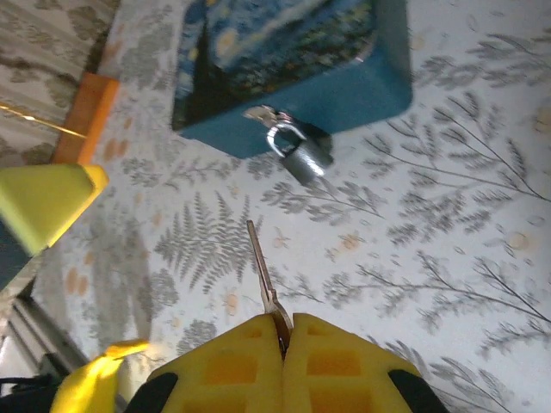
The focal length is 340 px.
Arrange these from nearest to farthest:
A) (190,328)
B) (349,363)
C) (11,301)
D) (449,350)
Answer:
(349,363), (449,350), (190,328), (11,301)

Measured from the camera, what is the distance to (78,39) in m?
0.654

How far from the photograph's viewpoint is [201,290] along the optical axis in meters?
0.317

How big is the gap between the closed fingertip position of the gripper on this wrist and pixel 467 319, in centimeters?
13.8

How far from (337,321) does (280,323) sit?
0.157m

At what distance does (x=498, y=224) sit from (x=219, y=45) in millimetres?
223

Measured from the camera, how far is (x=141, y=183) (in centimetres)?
42.9

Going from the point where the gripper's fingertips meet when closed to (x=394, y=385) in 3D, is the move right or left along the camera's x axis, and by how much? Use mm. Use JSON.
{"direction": "right", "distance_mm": 19}

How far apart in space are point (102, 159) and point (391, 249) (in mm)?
467

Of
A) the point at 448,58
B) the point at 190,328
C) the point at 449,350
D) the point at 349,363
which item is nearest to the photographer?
the point at 349,363

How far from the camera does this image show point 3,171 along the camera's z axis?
0.383 ft

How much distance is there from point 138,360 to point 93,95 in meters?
0.429

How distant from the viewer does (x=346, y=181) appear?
247mm

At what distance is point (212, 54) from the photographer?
0.256 m

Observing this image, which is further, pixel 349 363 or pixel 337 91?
pixel 337 91

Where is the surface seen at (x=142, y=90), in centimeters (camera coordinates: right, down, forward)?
(-19.6, -16.7, 48.2)

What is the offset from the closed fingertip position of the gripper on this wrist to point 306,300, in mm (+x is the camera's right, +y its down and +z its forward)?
(20, 34, 153)

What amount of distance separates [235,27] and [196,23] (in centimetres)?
5.6

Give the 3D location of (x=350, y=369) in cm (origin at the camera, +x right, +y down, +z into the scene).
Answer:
(1.5, 3.4, 7.0)

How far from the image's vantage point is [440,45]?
22.5cm

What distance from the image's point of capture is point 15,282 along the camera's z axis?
0.623 meters

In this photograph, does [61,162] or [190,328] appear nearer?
[190,328]

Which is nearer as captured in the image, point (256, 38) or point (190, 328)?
point (256, 38)

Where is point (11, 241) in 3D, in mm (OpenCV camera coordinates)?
(-94, 12, 117)

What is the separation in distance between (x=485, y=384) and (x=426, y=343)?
0.106 feet

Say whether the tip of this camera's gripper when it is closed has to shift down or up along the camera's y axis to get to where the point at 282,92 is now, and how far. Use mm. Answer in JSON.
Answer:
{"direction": "up", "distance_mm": 105}

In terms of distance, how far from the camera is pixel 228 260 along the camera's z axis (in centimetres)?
30.5
